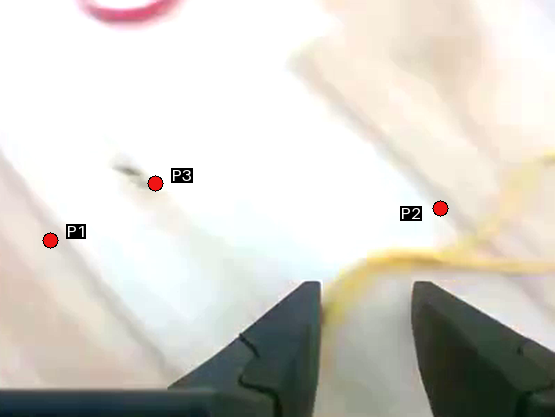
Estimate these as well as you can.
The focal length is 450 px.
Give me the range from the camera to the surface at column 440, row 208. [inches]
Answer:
The camera is 4.5 in from the surface at column 440, row 208.
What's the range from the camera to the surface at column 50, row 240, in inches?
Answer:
It's roughly 4.7 in from the lens.
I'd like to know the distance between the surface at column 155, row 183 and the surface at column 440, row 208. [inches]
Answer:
My estimate is 2.9 in.
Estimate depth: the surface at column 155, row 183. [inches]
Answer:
I'd estimate 4.8 in.
